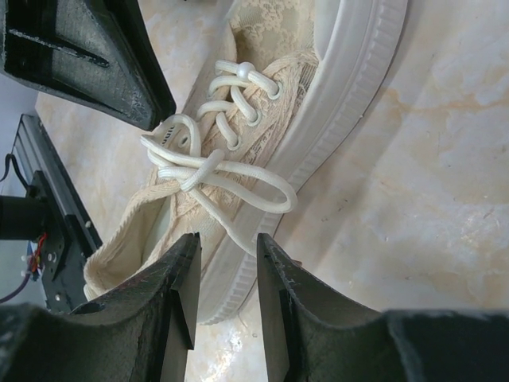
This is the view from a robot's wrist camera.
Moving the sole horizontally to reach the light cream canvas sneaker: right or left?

left

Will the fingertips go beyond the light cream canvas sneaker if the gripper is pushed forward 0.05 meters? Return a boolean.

false

